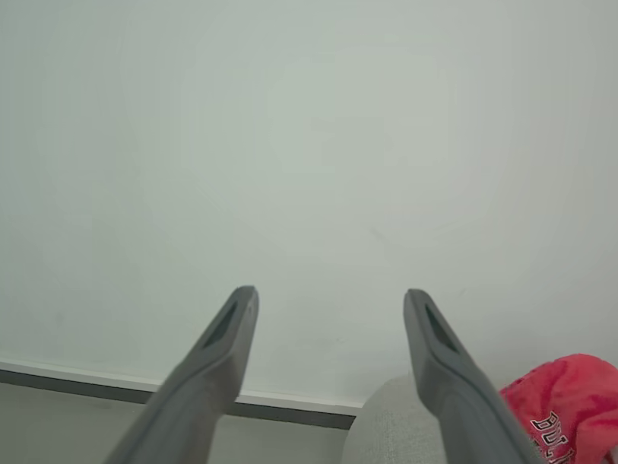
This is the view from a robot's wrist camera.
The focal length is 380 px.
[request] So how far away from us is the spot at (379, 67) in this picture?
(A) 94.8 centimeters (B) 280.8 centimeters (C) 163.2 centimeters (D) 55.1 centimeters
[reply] D
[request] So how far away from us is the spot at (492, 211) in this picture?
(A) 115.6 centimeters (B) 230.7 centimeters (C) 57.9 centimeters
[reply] C
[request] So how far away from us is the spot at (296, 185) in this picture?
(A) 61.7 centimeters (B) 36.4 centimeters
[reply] A
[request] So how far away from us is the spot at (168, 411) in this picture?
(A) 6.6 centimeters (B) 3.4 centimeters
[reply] A
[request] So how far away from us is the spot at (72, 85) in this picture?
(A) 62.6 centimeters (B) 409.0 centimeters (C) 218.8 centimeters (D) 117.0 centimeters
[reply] A
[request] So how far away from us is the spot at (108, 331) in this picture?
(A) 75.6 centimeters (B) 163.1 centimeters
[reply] A
